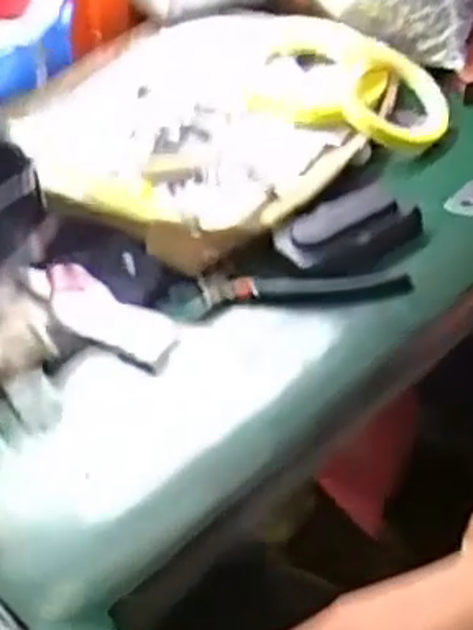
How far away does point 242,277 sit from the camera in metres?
0.602

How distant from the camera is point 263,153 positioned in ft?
2.346

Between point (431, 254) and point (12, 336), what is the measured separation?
0.275 m

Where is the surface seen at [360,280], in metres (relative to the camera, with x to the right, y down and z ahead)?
(0.078, -0.021, 0.597)

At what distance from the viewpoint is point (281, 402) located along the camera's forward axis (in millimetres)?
544

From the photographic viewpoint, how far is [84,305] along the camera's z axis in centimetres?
59.7

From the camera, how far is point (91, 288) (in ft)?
1.987

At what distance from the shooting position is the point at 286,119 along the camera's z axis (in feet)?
2.407

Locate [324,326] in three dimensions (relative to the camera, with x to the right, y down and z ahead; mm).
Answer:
(55, 8, 589)

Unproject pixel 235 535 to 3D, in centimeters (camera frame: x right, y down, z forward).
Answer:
(0.0, 12.7, 52.4)

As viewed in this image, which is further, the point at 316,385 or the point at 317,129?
the point at 317,129

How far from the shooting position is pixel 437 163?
70.3 cm

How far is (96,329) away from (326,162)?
0.220 meters

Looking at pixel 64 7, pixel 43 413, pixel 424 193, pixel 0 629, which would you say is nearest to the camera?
pixel 0 629

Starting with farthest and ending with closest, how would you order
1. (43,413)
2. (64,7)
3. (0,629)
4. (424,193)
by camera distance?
(64,7)
(424,193)
(43,413)
(0,629)

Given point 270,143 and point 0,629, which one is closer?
point 0,629

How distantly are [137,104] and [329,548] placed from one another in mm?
668

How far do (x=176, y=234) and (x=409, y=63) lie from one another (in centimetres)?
26.8

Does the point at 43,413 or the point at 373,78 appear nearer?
the point at 43,413

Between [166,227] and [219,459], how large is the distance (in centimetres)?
15.9

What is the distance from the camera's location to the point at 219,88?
30.02 inches

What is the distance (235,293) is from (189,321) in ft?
0.117

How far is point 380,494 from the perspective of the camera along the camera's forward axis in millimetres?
1180
